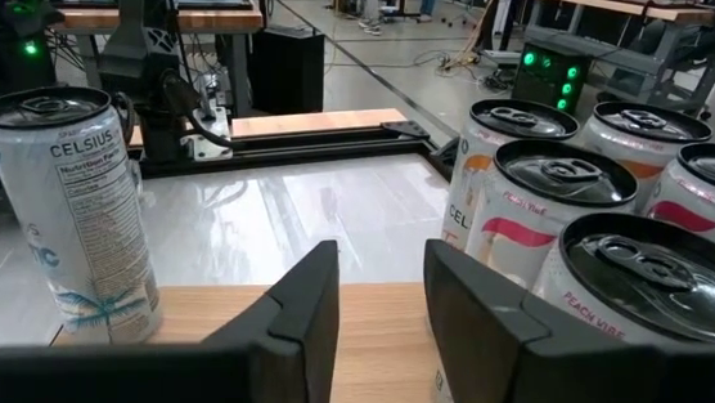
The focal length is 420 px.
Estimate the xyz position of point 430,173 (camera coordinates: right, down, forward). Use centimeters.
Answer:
(9.9, -3.9, 57.8)

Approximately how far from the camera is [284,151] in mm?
579

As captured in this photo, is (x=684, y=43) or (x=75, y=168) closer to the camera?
(x=75, y=168)

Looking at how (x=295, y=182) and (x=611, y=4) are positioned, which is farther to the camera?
(x=611, y=4)

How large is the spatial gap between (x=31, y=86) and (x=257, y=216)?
0.783 feet

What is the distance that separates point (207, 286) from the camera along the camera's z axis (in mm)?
314

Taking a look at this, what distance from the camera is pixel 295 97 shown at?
2.547m

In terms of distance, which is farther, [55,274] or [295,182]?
[295,182]

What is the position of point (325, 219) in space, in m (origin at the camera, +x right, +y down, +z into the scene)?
(-0.036, 0.020, 0.473)

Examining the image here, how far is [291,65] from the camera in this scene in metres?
2.462

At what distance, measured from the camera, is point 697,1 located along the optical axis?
2403mm

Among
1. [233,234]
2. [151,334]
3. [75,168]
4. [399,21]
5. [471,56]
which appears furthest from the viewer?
[399,21]

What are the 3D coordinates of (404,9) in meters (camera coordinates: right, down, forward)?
(0.542, -2.232, 4.811)

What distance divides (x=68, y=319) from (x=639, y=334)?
0.893ft

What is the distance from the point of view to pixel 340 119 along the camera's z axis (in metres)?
0.707

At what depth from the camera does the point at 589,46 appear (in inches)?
107.52

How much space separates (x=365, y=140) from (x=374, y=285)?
0.341 meters

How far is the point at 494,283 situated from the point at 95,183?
0.195 meters

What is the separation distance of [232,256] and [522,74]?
306.5 centimetres

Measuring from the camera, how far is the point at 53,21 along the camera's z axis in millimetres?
341

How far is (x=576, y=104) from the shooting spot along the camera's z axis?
2833mm

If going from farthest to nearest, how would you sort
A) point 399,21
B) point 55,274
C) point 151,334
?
1. point 399,21
2. point 151,334
3. point 55,274

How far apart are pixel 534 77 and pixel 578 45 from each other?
0.319 metres
